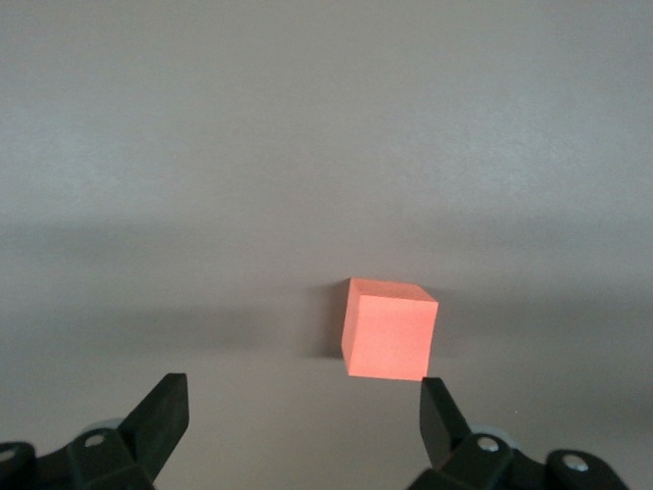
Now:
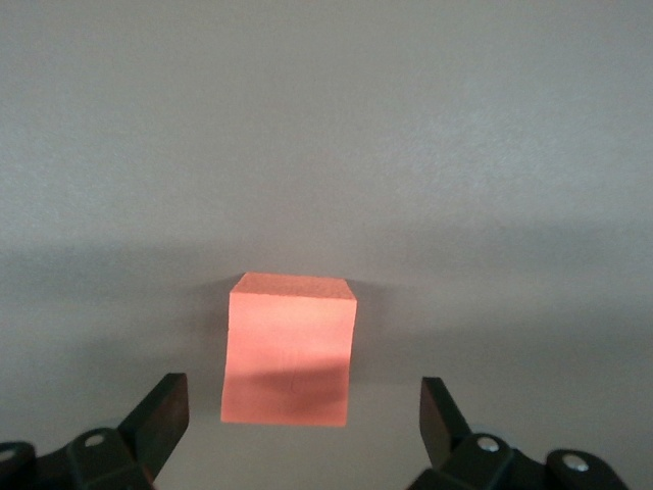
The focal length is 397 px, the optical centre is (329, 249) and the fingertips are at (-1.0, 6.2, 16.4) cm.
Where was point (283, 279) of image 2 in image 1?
[379, 284]
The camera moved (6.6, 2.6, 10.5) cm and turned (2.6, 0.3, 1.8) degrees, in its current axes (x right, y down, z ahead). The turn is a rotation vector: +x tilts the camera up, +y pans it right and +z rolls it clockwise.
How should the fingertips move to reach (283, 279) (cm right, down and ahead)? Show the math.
Same point in image 1: (379, 284)
Lens distortion: small
With the camera's turn undone = (379, 284) rotated by (-2.6, -0.3, -1.8) degrees = (378, 301)
Parallax in x = 378 - 283 = 95 px
Pixels from centre = 378 - 329 = 49 px
Depth = (focal length · move right - pixels from centre · move ahead) / parallax = (397 · 6.6 - 49 · 10.5) / 95 = (2620.2 - 514.5) / 95 = 2105.7 / 95 = 22.2 cm
Right of the camera = (x - centre x) · depth / focal length = (283 - 329) · 22.2 / 397 = -2.6 cm
Down from the camera = (y - centre y) · depth / focal length = (279 - 249) · 22.2 / 397 = 1.7 cm
Offset = (right, down, depth) - fingertips = (-2.6, 1.7, 22.2) - (-1.0, 6.2, 16.4) = (-1.6, -4.5, 5.8) cm
Between the fingers? no
